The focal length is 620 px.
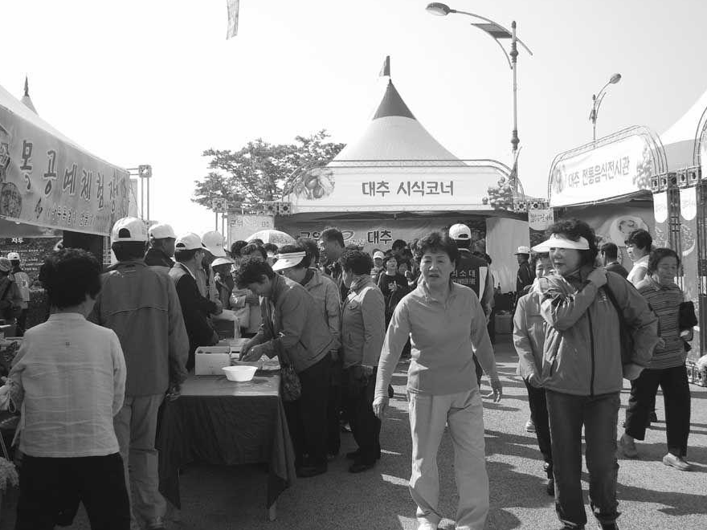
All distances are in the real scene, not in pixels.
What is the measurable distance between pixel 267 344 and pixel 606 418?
2249 millimetres

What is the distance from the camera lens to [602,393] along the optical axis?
124 inches

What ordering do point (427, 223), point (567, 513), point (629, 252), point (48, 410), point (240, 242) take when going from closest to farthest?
point (48, 410), point (567, 513), point (629, 252), point (240, 242), point (427, 223)

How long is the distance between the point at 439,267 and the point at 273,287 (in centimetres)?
138

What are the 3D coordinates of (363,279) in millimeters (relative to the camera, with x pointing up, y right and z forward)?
(-111, 80, 4931)

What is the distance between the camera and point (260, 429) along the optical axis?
3709mm

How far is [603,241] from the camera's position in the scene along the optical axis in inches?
459

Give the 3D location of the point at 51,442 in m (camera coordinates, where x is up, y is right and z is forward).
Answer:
(-0.69, -1.17, 2.44)

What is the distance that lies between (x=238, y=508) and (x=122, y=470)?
1555 mm

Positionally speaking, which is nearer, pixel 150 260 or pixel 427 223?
pixel 150 260

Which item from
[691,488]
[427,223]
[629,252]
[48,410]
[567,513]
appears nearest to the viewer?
[48,410]

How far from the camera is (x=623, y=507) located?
12.7ft

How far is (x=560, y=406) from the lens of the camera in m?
3.23

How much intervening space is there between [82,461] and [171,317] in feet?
3.80

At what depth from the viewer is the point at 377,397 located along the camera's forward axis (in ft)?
11.3

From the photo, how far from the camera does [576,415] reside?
3.22 meters

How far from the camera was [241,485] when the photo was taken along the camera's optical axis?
4.42 metres

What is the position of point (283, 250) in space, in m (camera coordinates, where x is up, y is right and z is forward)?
(0.12, -0.56, 4.92)

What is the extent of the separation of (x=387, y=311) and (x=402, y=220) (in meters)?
5.83

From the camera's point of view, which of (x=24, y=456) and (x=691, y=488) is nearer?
(x=24, y=456)

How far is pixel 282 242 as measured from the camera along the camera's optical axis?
27.2 ft

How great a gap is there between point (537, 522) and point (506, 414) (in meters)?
2.69

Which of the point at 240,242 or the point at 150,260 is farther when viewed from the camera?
the point at 240,242
